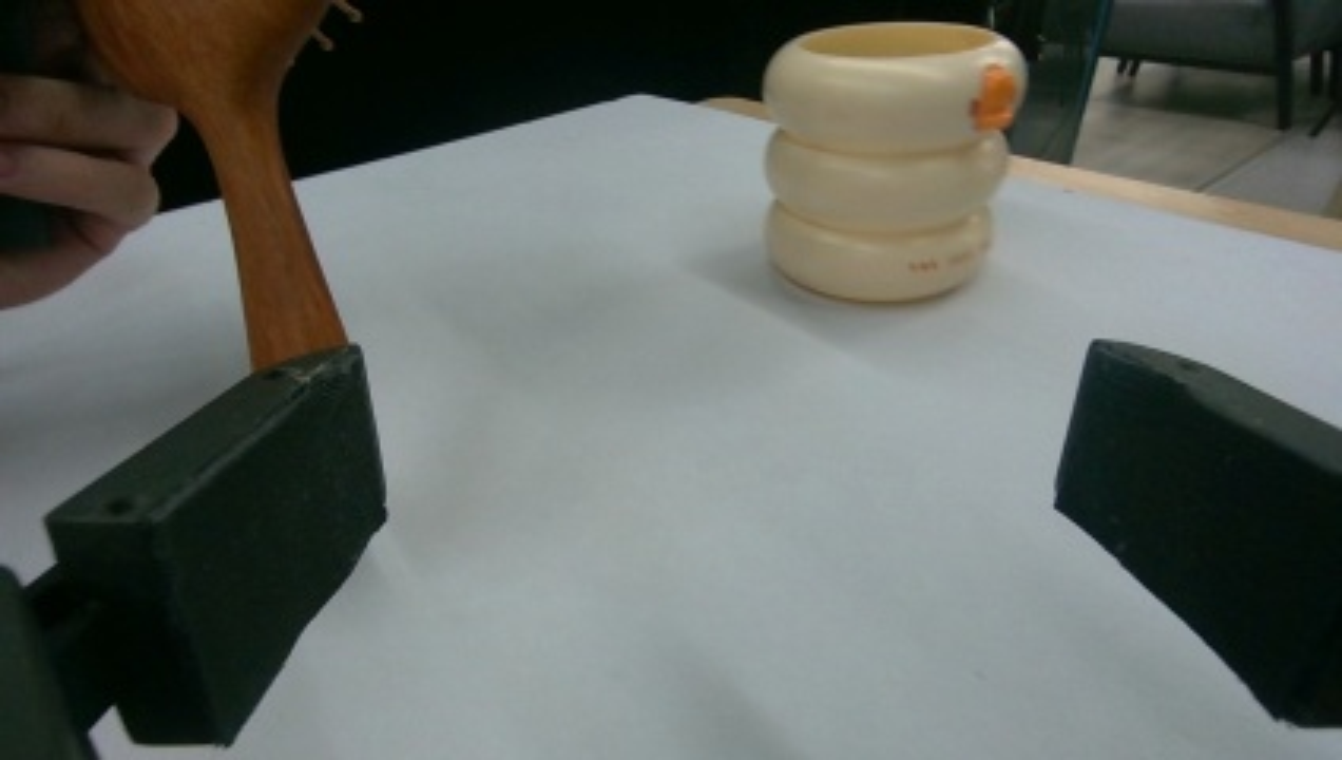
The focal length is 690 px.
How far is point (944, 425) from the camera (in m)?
0.234
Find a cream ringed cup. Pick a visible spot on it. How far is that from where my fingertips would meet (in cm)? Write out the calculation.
Where the fingertips would meet: pixel (724, 420), depth ≈ 11.2 cm
Cream ringed cup: pixel (890, 153), depth ≈ 26.2 cm
Forward = object depth − fingertip depth = 26.2 − 11.2 = 15.0 cm
Right of the fingertips ≈ 7.6 cm
Down from the fingertips ≈ -9.3 cm
Total distance = √(forward² + right² + down²) = √(15.0² + 7.6² + (-9.3)²) = 19.2 cm
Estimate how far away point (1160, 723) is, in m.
0.149
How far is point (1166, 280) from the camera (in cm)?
30.5
